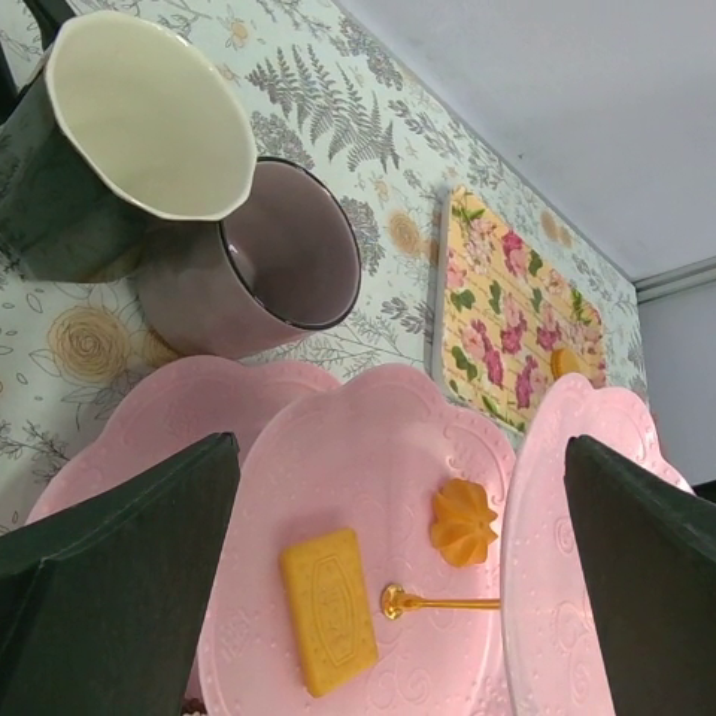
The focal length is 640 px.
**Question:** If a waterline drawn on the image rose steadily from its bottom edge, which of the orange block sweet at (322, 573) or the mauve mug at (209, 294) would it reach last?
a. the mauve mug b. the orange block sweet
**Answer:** a.

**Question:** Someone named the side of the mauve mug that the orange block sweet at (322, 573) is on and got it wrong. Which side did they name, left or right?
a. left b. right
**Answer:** a.

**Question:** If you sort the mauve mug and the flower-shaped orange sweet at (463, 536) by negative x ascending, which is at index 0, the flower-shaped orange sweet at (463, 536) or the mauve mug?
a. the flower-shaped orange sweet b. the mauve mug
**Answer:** a.

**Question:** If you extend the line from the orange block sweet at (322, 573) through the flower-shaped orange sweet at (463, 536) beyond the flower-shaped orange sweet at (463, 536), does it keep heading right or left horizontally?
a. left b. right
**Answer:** b.

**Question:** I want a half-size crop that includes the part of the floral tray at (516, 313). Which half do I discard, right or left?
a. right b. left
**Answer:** b.

